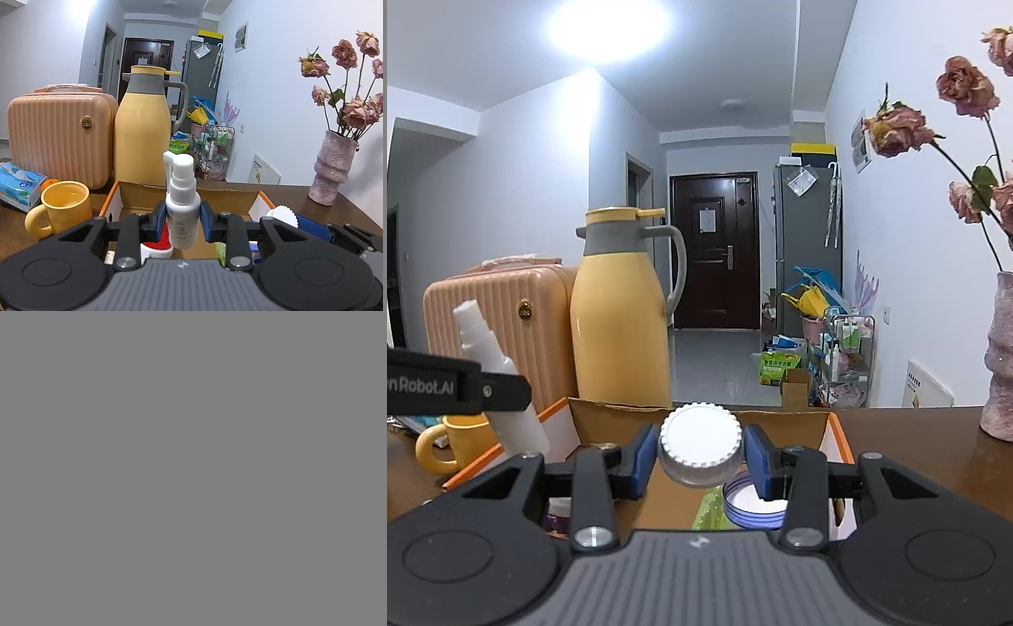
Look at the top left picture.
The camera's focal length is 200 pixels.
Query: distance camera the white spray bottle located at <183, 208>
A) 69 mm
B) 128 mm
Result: B
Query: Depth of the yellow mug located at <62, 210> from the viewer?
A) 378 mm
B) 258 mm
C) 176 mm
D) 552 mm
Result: B
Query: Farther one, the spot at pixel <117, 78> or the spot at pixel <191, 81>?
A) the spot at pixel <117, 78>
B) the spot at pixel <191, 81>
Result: A
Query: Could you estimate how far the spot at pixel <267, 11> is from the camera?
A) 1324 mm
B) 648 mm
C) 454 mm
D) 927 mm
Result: A
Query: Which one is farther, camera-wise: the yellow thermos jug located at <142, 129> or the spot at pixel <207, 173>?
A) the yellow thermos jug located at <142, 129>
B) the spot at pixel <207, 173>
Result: B
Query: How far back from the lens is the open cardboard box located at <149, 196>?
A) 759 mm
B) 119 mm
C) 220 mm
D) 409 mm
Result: D
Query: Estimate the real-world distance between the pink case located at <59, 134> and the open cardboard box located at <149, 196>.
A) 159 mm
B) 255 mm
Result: B
